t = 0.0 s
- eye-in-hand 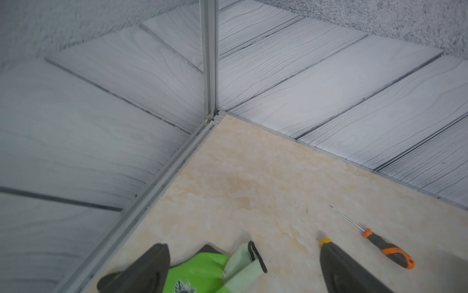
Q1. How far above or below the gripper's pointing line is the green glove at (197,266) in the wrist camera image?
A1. Jog 16.8 centimeters down.

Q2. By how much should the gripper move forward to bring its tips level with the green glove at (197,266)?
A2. Approximately 8.9 centimeters.

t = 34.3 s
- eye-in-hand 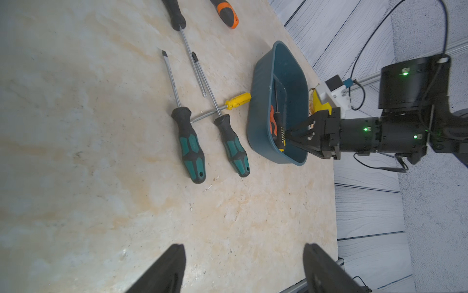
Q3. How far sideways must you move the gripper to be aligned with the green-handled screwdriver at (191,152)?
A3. Maybe 6.3 centimeters to the left.

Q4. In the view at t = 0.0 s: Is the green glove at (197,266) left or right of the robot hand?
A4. Left for the green glove at (197,266).

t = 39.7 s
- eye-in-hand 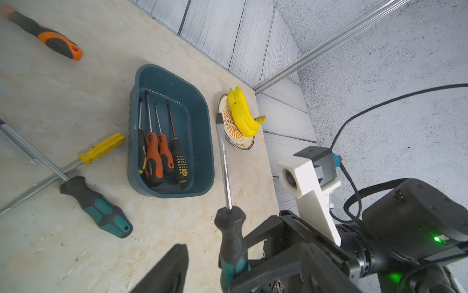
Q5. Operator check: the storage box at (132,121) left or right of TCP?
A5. For the storage box at (132,121), it's left.

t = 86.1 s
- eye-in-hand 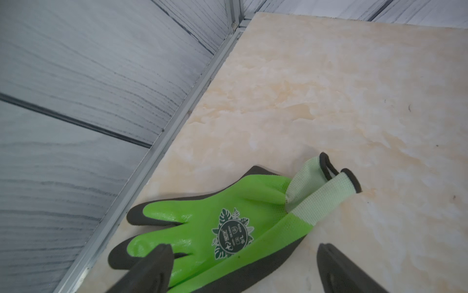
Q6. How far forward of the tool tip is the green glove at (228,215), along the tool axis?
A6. 5.6 centimeters or so.

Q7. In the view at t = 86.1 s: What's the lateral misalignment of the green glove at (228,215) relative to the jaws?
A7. 1.1 centimeters to the left, more or less.

